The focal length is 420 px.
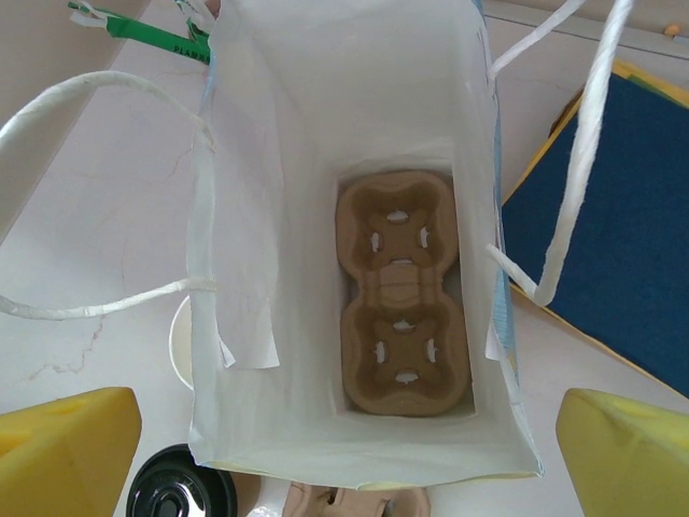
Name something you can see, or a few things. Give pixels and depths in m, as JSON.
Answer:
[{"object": "bagged carrier", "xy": [404, 291], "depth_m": 0.368}]

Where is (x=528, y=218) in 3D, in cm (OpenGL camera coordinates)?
(14.9, 3.2, -33.9)

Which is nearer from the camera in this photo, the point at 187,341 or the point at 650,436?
the point at 650,436

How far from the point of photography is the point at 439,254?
1.240 ft

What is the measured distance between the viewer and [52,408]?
0.08 metres

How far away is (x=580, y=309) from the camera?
1.024 feet

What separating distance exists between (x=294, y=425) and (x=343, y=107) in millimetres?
212

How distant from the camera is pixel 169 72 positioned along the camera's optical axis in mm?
547

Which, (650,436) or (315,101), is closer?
(650,436)

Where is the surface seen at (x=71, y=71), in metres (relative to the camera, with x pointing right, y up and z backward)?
(-0.379, 0.261, -0.585)

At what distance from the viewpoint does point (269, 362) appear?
0.651 ft

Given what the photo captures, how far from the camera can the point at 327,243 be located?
1.201 ft

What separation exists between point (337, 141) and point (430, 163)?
0.09m

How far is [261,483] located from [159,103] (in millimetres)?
460

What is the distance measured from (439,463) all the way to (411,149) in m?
0.27

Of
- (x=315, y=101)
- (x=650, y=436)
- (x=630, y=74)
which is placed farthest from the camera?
(x=630, y=74)

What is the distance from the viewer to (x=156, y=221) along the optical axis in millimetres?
494

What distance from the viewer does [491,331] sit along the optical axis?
0.14 m
